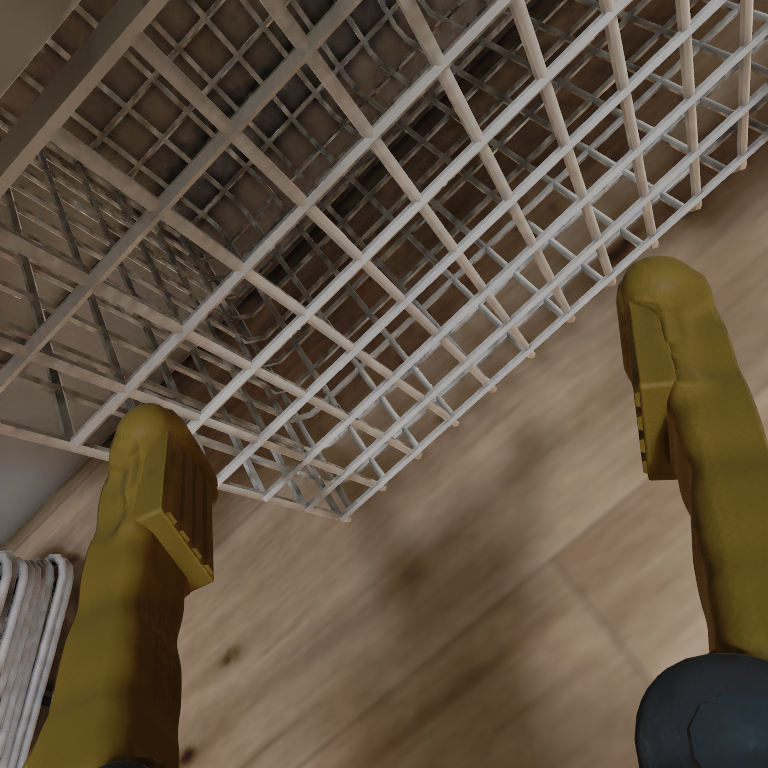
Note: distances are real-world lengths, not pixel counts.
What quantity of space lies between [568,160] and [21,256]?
233 millimetres

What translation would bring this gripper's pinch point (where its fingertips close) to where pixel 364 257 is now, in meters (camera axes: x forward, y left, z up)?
(0.060, 0.010, 0.043)

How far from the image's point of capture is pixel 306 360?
1.301ft

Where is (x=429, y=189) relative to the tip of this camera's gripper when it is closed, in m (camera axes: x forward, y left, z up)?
(0.055, -0.012, 0.065)

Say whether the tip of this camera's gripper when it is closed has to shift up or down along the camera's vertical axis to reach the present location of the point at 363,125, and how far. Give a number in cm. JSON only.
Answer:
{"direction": "up", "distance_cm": 7.3}

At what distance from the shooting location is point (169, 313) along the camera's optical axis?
0.34m

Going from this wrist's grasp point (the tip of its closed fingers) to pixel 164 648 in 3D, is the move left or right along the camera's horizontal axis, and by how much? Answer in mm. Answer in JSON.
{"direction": "left", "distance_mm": 38}

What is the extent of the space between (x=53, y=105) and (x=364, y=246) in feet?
0.96

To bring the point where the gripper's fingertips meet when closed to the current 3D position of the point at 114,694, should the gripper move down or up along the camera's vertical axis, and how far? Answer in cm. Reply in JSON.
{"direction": "down", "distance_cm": 4.1}

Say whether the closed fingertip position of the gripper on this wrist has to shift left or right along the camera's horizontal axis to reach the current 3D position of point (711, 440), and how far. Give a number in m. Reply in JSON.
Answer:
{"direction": "right", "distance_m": 0.043}

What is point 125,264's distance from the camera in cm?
50.2

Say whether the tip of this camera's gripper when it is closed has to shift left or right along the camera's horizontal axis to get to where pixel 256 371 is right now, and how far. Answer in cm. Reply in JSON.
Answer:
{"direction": "left", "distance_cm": 4.9}

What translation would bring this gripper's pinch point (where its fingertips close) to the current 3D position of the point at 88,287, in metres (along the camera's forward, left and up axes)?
(0.017, 0.082, 0.026)

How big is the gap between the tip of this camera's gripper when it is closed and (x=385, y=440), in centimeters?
14.9

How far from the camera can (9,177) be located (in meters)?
0.13

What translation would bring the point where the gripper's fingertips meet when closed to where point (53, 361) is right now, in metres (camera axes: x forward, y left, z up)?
(0.027, 0.097, 0.006)

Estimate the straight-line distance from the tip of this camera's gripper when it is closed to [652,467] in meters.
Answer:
0.06

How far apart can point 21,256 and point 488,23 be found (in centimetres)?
21.4

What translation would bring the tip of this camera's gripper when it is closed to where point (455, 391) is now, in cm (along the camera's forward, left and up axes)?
(30.0, -5.1, -0.6)

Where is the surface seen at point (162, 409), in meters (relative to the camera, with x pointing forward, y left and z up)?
(0.132, 0.051, -0.006)
